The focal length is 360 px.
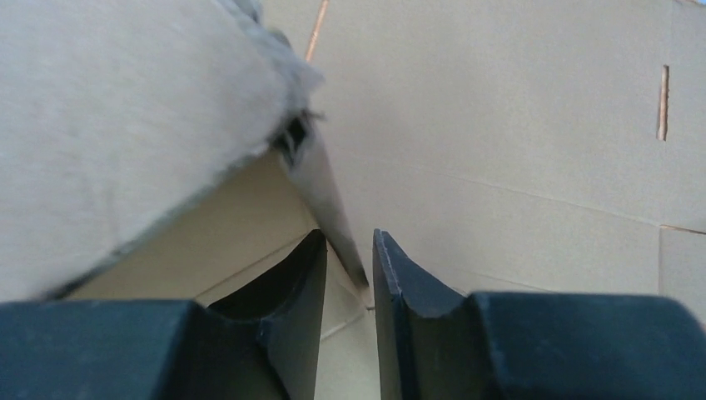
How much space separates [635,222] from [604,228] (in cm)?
2.1

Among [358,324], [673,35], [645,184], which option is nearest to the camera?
[358,324]

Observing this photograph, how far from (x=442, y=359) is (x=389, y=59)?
250 mm

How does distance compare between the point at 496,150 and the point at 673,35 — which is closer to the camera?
the point at 496,150

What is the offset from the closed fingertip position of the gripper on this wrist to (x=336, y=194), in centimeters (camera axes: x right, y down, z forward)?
(-0.2, -2.0, 8.8)

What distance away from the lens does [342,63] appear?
0.263 m

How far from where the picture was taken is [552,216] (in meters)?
0.234

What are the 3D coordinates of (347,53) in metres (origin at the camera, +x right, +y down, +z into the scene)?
(-0.001, -0.107, 0.265)

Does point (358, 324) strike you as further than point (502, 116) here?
No

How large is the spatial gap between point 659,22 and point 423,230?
247 millimetres

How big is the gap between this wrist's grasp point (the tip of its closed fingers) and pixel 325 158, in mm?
103

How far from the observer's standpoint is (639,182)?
0.783 ft

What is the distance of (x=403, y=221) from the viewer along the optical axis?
0.766 feet

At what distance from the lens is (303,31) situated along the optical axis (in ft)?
0.886

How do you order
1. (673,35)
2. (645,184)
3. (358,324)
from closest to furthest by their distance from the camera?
(358,324) → (645,184) → (673,35)

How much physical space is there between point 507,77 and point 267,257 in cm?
21.2

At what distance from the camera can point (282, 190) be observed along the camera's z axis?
0.784ft

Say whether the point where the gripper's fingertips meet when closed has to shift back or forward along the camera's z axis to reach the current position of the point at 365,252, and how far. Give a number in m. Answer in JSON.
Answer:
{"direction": "forward", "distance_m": 0.079}

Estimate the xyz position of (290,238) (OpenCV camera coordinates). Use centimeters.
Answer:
(-3.8, 2.6, 23.1)

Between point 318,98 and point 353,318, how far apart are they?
152 mm

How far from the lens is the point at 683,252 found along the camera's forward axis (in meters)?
0.226

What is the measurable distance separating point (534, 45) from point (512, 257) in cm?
16.1

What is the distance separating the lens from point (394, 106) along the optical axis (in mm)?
254

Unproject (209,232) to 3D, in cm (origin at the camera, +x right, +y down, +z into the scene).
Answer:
(-9.1, 2.3, 23.2)

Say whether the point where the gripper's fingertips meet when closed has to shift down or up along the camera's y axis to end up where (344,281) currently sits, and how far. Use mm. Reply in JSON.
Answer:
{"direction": "down", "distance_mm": 34}

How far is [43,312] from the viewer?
0.034 m

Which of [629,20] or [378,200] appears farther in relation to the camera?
[629,20]
